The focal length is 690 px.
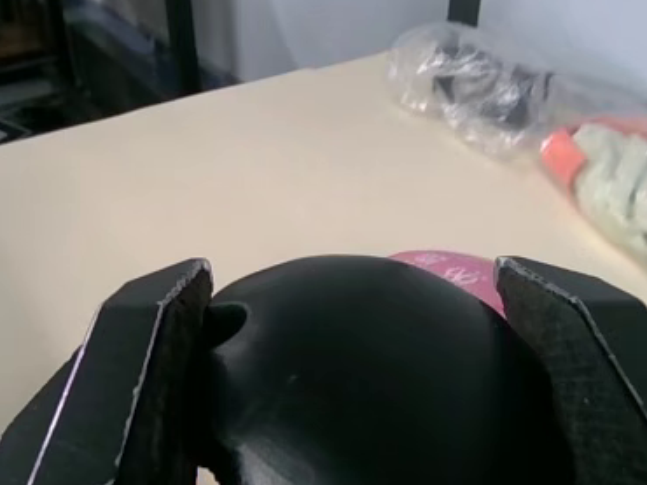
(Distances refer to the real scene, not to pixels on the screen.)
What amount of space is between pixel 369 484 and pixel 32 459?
0.032 meters

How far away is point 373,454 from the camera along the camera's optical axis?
69 millimetres

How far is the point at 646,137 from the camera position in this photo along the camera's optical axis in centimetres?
66.6

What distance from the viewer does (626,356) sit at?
2.70 inches

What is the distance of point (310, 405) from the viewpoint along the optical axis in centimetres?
7.2

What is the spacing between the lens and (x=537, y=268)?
9.0 centimetres

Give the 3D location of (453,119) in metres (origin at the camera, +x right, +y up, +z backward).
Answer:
(0.145, 0.137, -0.774)

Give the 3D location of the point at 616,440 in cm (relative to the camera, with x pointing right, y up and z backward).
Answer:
(2.8, -1.9, -6.7)

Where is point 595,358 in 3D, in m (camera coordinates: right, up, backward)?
(0.028, -0.012, -0.071)

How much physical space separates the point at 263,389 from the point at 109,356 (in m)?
0.017

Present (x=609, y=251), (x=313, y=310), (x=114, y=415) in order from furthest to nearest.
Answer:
1. (x=609, y=251)
2. (x=313, y=310)
3. (x=114, y=415)

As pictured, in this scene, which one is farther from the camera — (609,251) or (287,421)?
(609,251)

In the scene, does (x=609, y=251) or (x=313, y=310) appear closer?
(x=313, y=310)

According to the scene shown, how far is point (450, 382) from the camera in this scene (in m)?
0.076

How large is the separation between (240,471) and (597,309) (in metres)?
0.042

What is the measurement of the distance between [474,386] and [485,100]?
715 mm

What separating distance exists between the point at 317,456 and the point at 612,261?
58.0cm

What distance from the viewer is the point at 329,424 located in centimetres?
7.1

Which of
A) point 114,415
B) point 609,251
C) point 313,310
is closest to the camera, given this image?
point 114,415

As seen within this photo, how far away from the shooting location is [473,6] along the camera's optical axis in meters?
1.062

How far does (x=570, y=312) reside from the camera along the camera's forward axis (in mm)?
77

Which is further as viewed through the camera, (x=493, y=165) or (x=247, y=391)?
(x=493, y=165)

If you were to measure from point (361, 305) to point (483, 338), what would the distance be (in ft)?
0.050
